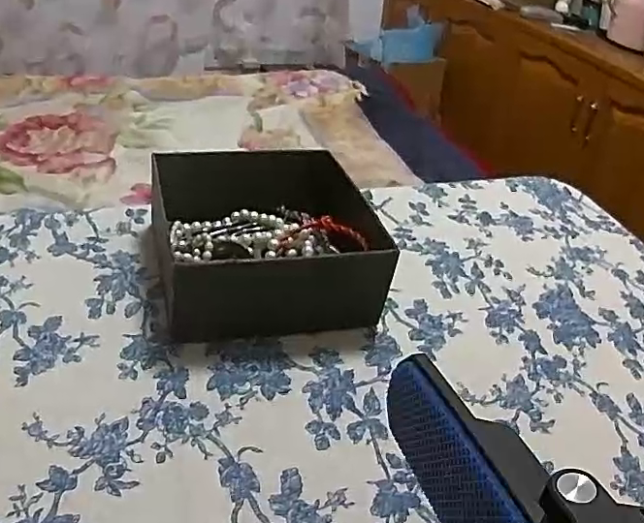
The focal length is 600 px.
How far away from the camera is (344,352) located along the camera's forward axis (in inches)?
13.67

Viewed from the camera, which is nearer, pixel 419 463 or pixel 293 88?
pixel 419 463

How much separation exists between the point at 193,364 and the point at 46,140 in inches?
38.31

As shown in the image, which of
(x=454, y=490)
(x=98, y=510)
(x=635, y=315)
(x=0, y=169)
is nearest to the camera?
(x=454, y=490)

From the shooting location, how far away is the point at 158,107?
1.294 m

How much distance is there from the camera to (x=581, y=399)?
1.125 feet

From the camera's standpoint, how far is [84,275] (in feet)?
1.172

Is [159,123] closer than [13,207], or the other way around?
[13,207]

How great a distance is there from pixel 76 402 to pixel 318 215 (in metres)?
0.227

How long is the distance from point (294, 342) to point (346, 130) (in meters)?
1.041

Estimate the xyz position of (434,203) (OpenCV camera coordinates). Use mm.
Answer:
(98, -47, 510)

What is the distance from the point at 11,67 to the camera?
1.859 m

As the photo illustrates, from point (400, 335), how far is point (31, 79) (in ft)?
4.230

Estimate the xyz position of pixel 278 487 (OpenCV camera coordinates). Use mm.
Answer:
(-15, 105, 264)

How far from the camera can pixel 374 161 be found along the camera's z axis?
4.019 ft

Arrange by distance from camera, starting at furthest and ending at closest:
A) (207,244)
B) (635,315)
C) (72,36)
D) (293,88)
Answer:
(72,36) → (293,88) → (635,315) → (207,244)

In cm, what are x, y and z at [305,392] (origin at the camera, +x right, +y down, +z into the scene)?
(-0.7, 7.0, 31.7)

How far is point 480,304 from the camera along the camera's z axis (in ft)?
1.323

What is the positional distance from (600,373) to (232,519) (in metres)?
0.255

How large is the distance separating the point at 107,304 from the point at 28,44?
1.924m

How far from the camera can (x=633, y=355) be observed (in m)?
0.382

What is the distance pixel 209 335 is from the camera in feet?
1.081

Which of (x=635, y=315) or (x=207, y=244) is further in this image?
(x=635, y=315)
